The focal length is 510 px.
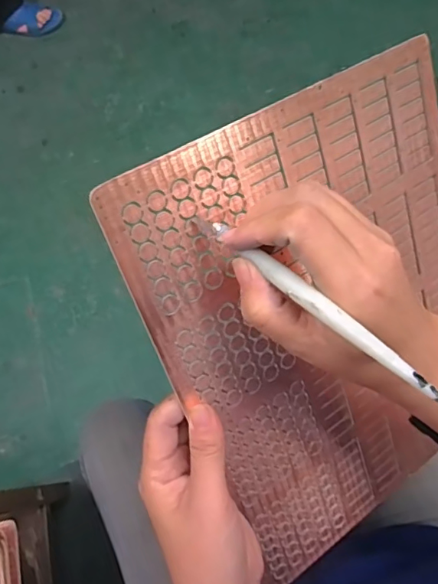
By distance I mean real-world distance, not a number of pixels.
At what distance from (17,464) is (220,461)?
857mm

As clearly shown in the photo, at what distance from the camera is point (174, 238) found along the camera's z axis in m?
0.270

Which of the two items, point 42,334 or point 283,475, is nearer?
point 283,475

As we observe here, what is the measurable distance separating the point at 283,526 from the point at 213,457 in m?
0.117

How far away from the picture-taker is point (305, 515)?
1.280 ft

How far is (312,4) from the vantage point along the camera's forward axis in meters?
1.357

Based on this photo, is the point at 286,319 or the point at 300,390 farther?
the point at 300,390

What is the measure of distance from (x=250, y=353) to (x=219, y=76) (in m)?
1.178

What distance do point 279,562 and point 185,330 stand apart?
0.689 ft

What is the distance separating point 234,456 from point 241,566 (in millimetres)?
61

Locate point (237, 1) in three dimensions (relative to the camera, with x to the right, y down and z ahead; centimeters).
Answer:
(5.4, -84.1, 139.0)

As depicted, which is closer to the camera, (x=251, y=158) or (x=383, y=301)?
(x=383, y=301)

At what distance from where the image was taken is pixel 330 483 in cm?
39.3

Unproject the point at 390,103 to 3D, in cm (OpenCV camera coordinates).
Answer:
(10.9, -12.0, 31.7)

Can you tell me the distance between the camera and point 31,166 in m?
1.233

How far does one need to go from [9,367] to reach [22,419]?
113 millimetres

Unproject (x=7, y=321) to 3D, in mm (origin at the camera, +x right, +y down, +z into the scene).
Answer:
(-472, 64, 1115)

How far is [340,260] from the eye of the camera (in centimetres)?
22.1

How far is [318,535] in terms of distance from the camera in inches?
15.92

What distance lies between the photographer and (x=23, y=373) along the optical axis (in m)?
1.069

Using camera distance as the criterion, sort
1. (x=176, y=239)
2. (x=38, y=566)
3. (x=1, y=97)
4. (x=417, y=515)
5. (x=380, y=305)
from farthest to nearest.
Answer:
(x=1, y=97), (x=38, y=566), (x=417, y=515), (x=176, y=239), (x=380, y=305)

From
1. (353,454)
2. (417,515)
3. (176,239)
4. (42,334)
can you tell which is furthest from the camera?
(42,334)

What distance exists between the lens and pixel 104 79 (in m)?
1.304
